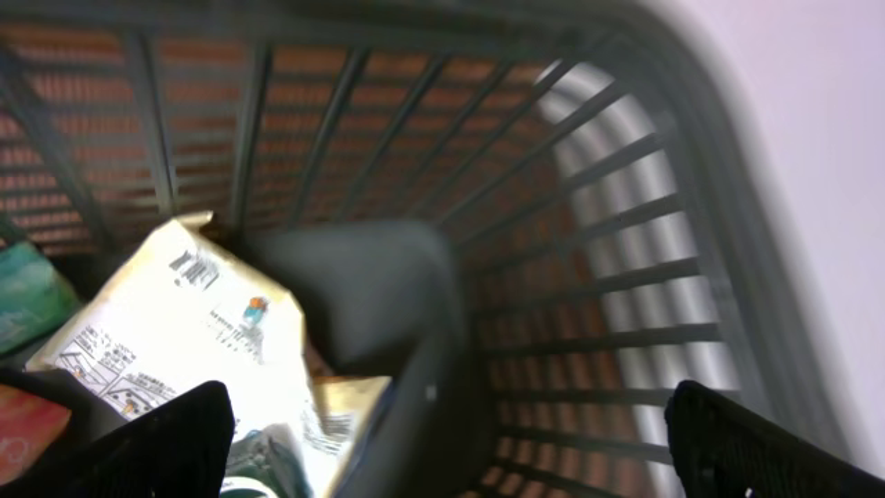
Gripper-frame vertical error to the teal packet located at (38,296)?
0.055 metres down
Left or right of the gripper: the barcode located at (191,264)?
Left
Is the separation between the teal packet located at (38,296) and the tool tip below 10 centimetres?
No
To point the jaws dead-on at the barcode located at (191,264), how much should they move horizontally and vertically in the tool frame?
0.148 metres left and 0.050 metres down
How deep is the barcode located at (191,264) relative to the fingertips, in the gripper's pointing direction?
0.158 metres
